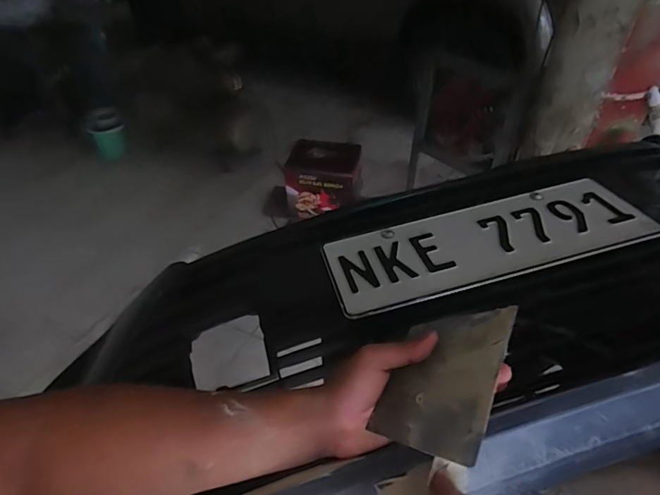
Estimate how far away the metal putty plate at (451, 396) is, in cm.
35.7
